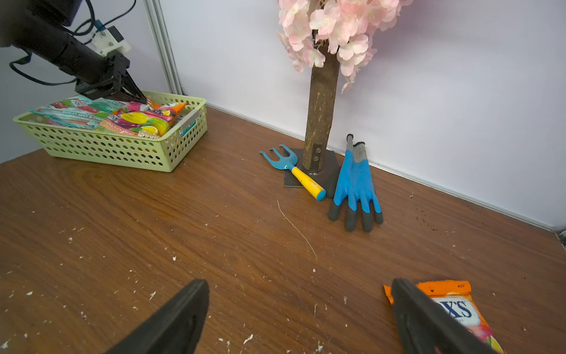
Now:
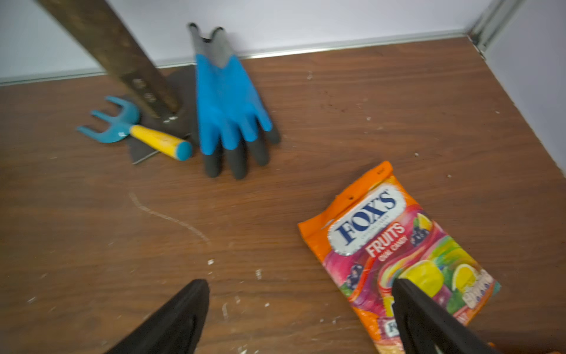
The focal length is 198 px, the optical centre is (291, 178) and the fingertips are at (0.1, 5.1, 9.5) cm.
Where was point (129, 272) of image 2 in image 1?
[263, 243]
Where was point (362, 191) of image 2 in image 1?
[442, 291]
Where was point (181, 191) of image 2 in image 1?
[307, 216]
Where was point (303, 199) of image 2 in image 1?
[390, 270]
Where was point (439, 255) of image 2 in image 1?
out of view
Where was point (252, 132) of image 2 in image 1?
[368, 208]
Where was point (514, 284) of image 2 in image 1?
out of view
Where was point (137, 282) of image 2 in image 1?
[265, 253]
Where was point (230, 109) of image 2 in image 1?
[356, 188]
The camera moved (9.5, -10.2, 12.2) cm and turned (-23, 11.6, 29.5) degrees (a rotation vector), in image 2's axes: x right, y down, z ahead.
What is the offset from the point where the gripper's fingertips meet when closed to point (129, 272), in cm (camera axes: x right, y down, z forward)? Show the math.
In image 1: (263, 243)
Lens distortion: small
Without the rotation = (263, 243) rotated by (23, -11.6, -29.5) degrees = (240, 181)
Parallax in x = 240 - 129 = 111 px
Pixels from centre = 240 - 291 = -51 px
Depth = (focal length * move right - pixels from centre * move ahead) / parallax = (198 * 9.5 - (-51) * 12.2) / 111 = (1881 - (-622.2)) / 111 = 2503.2 / 111 = 22.6 cm
Right of the camera: about -18.6 cm
Down from the camera: about 10.0 cm
From the fingertips = (right, down, depth) - fingertips = (-18.6, 10.0, 22.6) - (0.1, 5.1, 9.5) = (-18.7, 4.9, 13.1) cm
Between the fingers? no
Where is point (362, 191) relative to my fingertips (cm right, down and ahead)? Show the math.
In image 1: (442, 291)
Lens distortion: small, but non-square pixels can throw off triangulation
Depth by eye: about 23.9 cm
Right of the camera: about 8.5 cm
Down from the camera: about 1.4 cm
From the fingertips = (right, down, depth) - fingertips = (8.5, 1.4, 23.9) - (0.1, 5.1, 9.5) = (8.4, -3.7, 14.4) cm
Between the fingers? no
